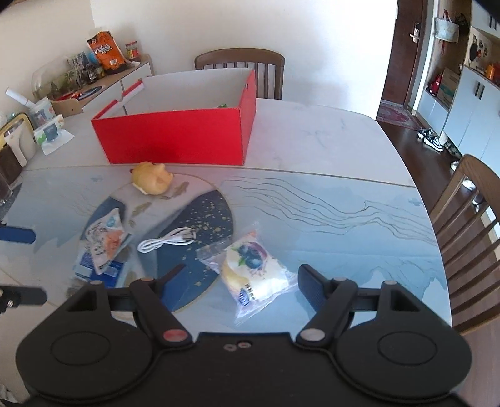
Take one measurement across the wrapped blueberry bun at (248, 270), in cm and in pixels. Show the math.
Actual size ≈ 6.8 cm
Endpoints: (231, 243), (269, 303)
Size in pixels = √((269 − 231)² + (303 − 243)²) = 71 px
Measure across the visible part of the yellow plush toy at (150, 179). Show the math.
Actual size ≈ 4.4 cm
Endpoints: (149, 195), (153, 163)
Size in pixels = √((153 − 149)² + (195 − 163)²) = 32 px
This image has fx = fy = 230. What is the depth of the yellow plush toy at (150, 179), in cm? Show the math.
Distance = focal length × actual size ÷ size in pixels = 230 × 4.4 ÷ 32 = 31.6 cm
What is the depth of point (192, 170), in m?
0.355
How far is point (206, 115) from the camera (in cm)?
28.9
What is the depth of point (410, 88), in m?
1.922
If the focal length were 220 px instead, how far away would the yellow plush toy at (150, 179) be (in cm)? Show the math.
Distance = focal length × actual size ÷ size in pixels = 220 × 4.4 ÷ 32 = 30.3 cm
